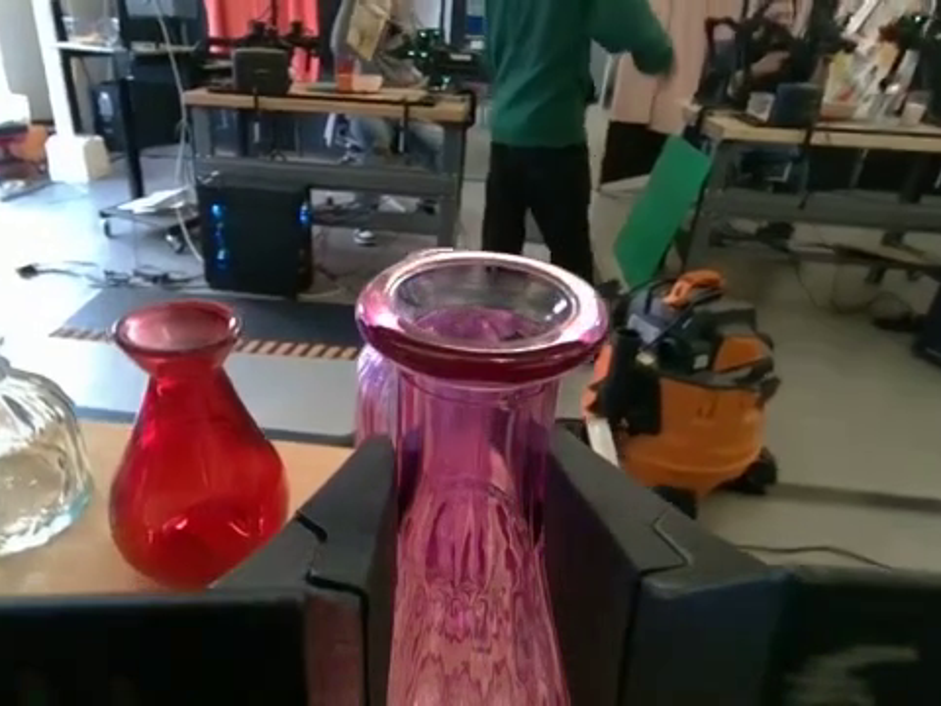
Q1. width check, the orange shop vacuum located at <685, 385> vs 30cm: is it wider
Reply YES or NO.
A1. YES

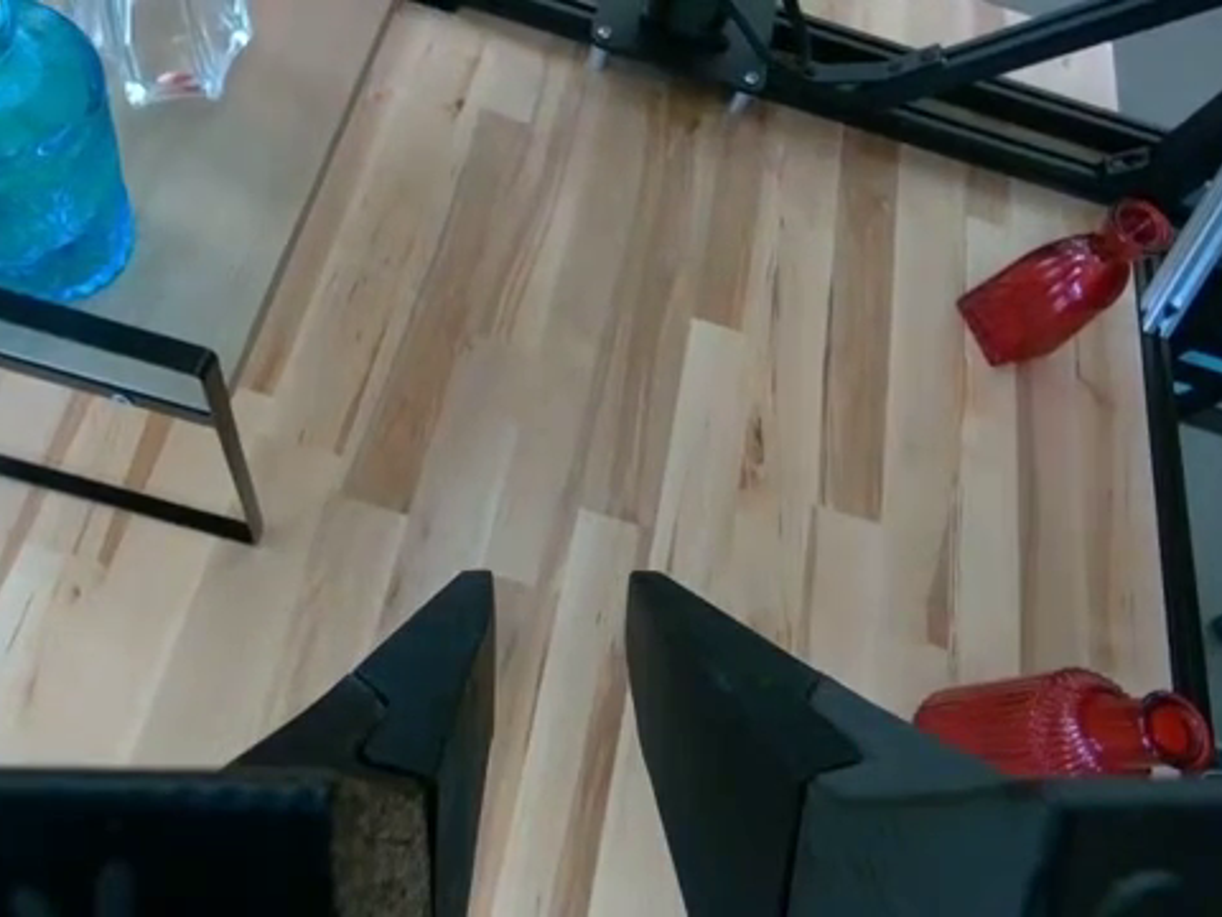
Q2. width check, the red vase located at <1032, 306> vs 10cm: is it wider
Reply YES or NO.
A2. NO

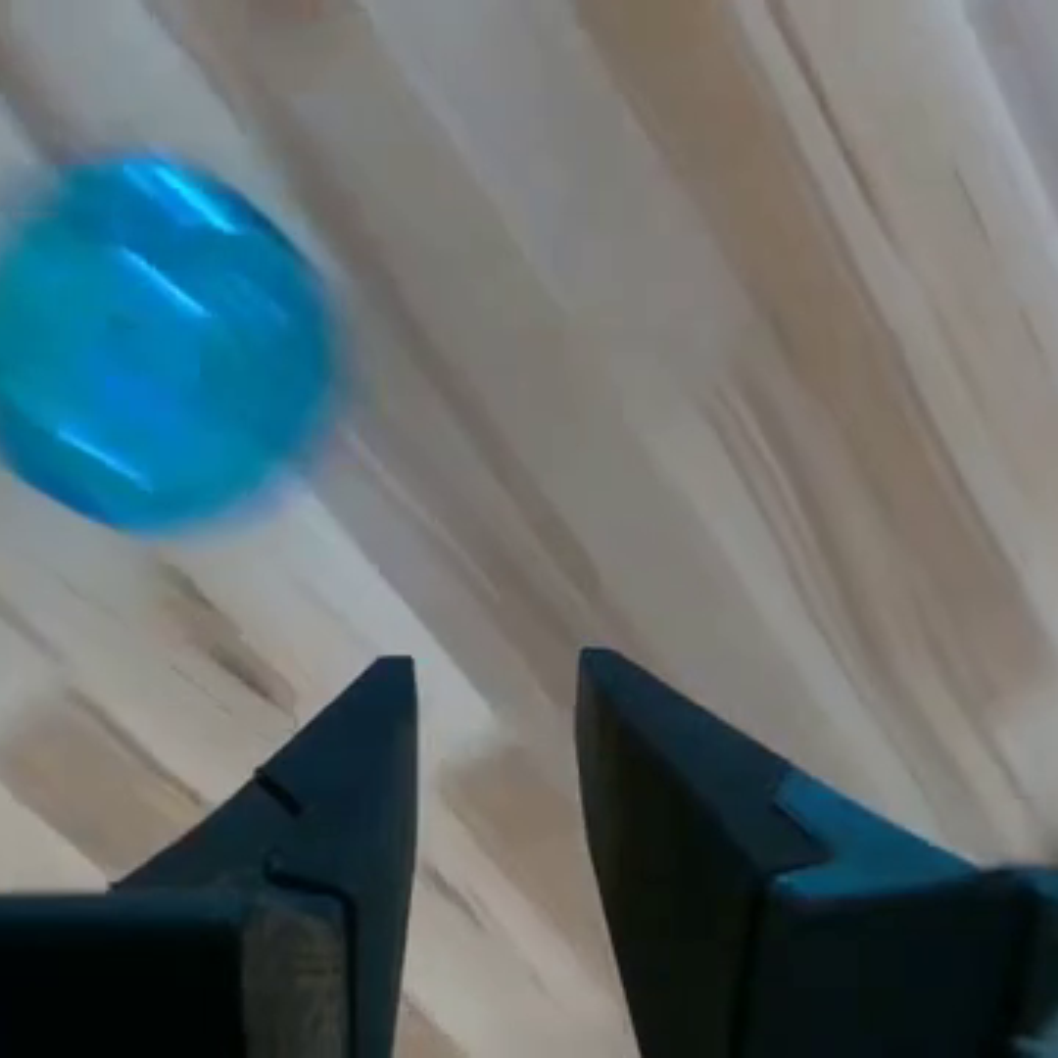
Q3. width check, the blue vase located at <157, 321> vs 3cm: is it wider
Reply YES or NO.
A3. YES

